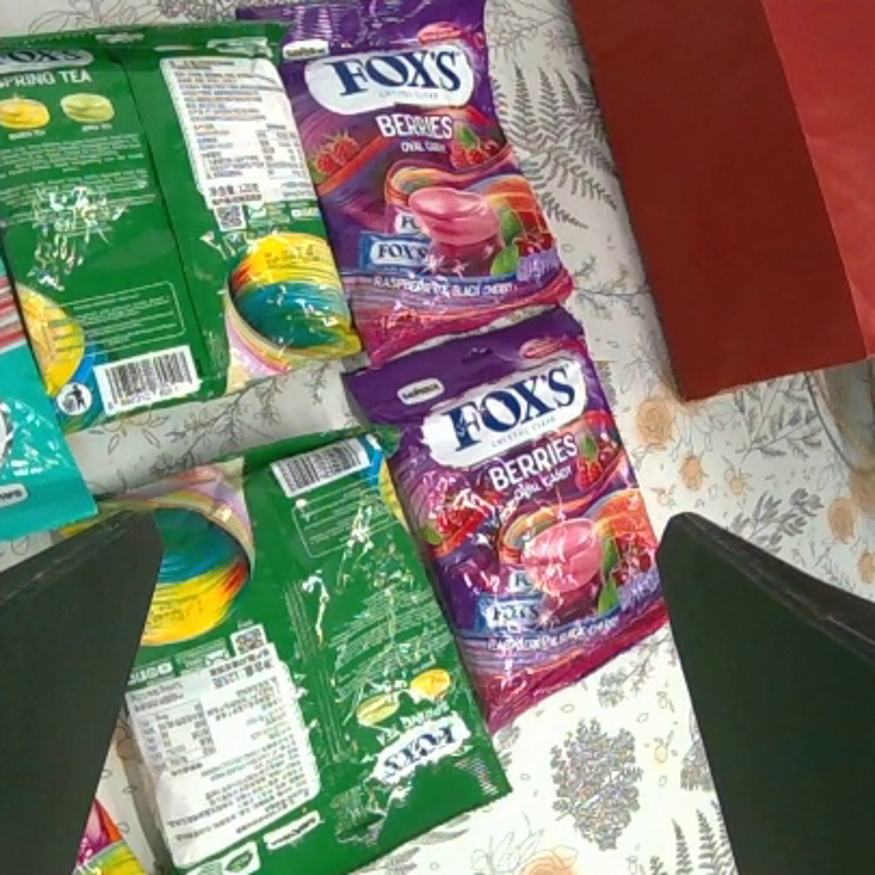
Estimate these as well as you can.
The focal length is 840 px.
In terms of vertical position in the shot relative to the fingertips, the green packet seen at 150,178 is further up.
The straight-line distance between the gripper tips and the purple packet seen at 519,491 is 24.8 cm.
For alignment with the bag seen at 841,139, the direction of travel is right.
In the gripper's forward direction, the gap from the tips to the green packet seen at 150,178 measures 19.6 cm.
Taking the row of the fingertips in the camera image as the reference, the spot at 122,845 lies below it.
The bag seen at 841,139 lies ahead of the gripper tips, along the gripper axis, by 28.7 cm.
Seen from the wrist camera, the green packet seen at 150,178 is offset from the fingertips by 10.2 cm to the left.
